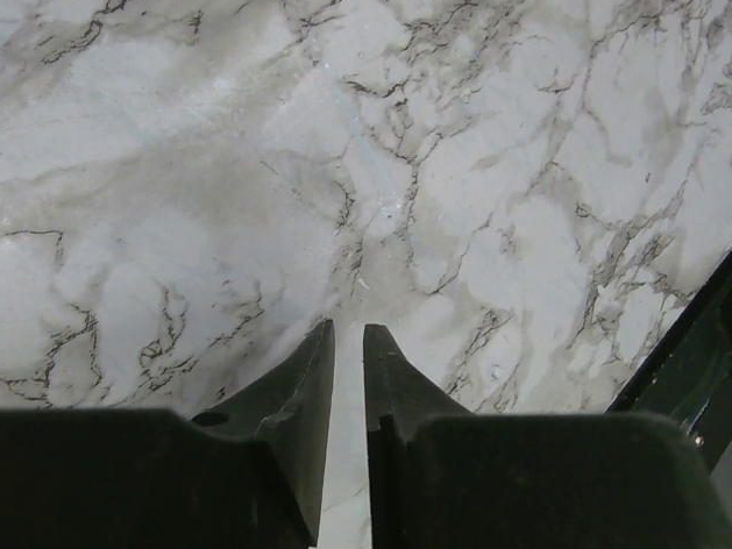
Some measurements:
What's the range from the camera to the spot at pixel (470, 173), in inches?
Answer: 8.6 inches
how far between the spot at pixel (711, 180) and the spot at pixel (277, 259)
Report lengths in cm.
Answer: 33.4 centimetres
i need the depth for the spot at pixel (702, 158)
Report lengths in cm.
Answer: 32.2 centimetres
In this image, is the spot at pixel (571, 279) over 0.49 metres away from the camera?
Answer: nope
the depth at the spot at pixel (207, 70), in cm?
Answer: 15.9 centimetres
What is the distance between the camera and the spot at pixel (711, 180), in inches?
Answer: 13.0 inches
